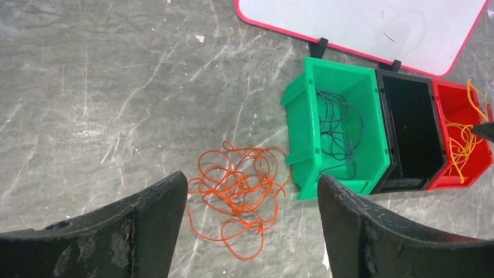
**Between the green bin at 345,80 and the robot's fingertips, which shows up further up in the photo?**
the green bin at 345,80

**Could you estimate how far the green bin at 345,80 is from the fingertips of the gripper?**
301 mm

